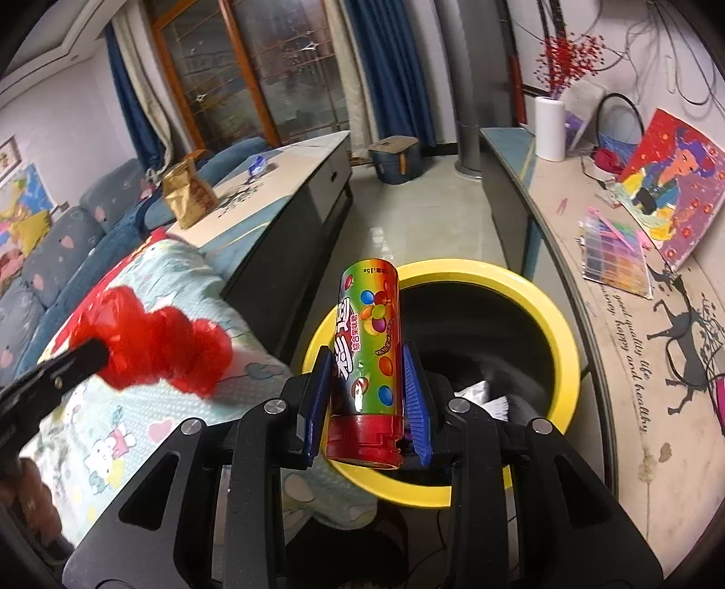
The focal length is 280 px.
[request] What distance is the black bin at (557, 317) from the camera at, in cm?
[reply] 22.9 cm.
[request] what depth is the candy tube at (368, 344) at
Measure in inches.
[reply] 4.3 in.
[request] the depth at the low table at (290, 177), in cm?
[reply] 99.2 cm.
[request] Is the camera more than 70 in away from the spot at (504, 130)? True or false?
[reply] False.
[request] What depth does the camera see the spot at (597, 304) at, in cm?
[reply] 30.1 cm.
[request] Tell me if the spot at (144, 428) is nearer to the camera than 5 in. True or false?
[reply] False.
